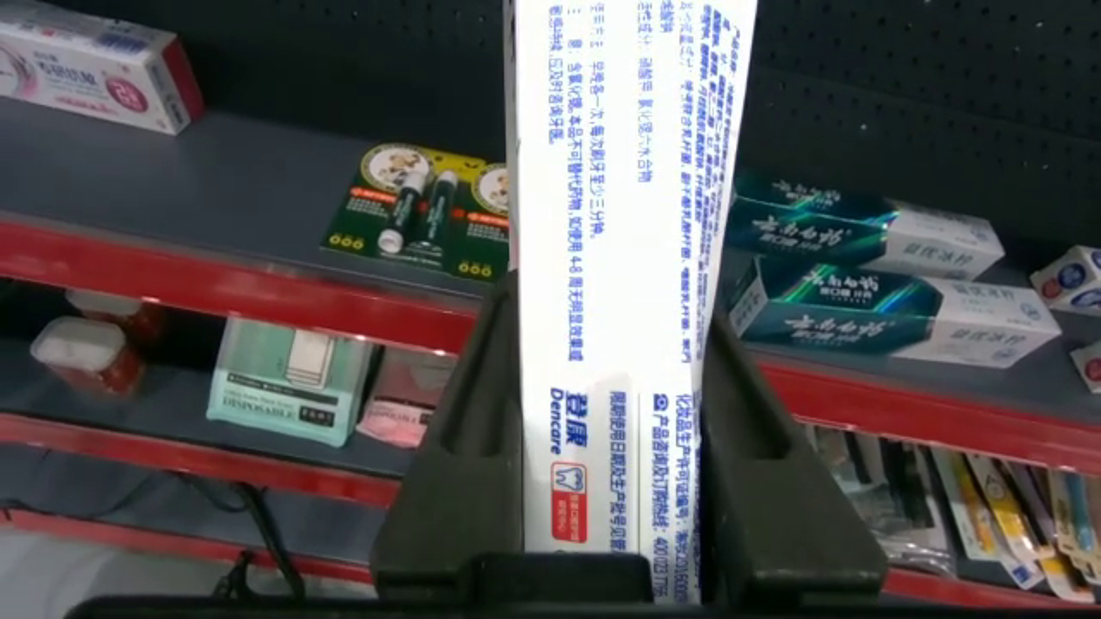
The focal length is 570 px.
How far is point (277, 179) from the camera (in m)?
0.41
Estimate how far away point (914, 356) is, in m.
0.40
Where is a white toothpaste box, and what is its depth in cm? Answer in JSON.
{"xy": [90, 66], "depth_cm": 39.2}
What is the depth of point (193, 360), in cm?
76.9
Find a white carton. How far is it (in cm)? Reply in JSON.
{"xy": [1064, 282], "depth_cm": 45.2}
